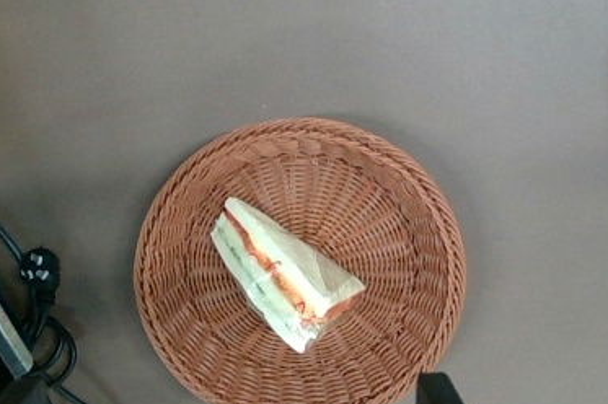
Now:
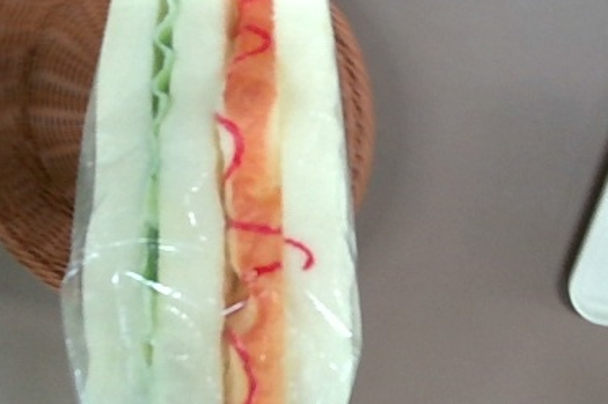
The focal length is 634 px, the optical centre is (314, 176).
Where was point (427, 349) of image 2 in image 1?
[559, 363]
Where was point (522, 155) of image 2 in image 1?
[569, 189]
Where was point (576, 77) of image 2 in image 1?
[584, 119]
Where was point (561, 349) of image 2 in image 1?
out of view
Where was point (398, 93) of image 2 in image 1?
[458, 182]
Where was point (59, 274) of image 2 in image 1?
out of view
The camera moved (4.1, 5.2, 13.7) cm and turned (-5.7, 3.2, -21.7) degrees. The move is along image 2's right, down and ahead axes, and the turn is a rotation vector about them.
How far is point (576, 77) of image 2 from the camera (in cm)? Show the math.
Same point in image 1: (584, 119)
Lens distortion: small
Without the rotation = (584, 119) rotated by (5.7, -3.2, 21.7) degrees = (559, 154)
Shift in y = 154 - 77 = 77 px
Pixels from centre = 154 - 176 = -22 px
Depth = (focal length · move down - pixels from centre · move ahead) / shift = (634 · 5.2 - (-22) · 13.7) / 77 = (3296.8 - (-301.4)) / 77 = 3598.2 / 77 = 46.7 cm
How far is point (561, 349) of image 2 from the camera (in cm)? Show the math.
Same point in image 1: out of view, so can't triangulate
Depth ≈ 52.9 cm
